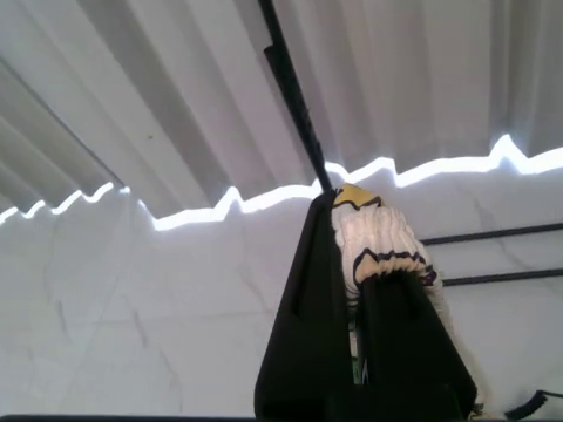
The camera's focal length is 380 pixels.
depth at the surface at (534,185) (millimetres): 1136
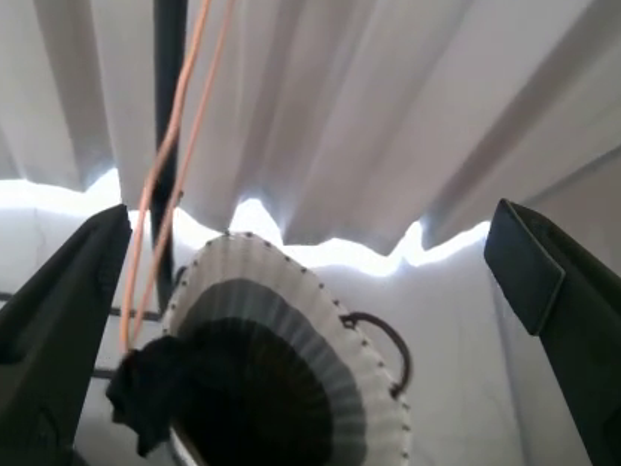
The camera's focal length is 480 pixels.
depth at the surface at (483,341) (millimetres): 1350
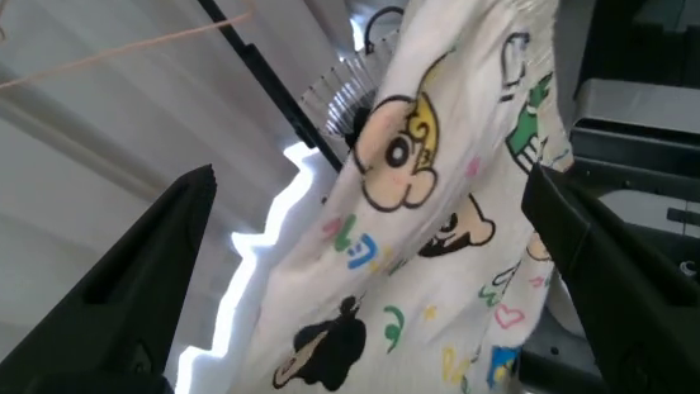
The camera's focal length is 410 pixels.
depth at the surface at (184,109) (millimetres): 1041
